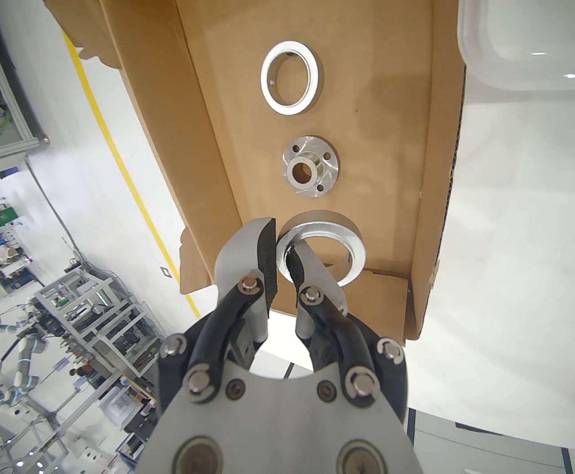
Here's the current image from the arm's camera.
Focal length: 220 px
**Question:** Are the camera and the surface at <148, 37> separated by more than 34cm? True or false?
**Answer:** False

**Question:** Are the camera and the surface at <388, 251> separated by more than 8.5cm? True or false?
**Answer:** True

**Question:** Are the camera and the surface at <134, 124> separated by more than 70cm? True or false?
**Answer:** True

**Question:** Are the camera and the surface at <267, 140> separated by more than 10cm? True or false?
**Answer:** True

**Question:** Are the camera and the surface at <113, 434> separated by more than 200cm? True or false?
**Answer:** True

